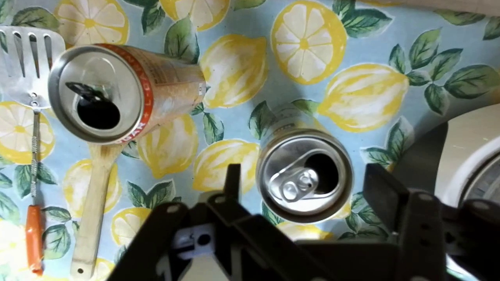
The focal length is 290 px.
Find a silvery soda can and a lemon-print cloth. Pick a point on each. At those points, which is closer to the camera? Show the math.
Silvery soda can: pixel (304, 168), depth ≈ 16.0 cm
Lemon-print cloth: pixel (384, 67), depth ≈ 29.1 cm
Compare the depths: 16.0 < 29.1
Closer: silvery soda can
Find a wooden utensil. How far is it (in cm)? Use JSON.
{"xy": [104, 153], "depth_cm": 32.1}
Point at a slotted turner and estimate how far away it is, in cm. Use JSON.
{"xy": [32, 45], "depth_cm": 28.2}
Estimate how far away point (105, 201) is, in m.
0.347
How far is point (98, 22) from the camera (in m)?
0.296
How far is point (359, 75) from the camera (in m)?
0.294
